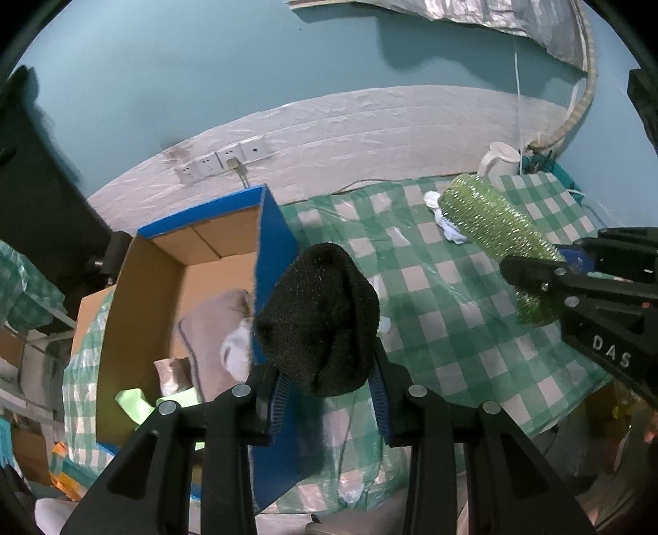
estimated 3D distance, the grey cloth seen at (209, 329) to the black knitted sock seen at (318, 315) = 244 millimeters
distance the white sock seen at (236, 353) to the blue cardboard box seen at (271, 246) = 108 millimeters
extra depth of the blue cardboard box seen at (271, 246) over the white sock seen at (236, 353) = 41 millimeters
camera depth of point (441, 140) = 753 millimeters
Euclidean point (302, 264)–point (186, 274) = 364 millimeters
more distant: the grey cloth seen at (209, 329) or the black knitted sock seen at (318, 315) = the grey cloth
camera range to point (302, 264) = 91 millimeters
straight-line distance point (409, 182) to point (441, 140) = 573 millimeters
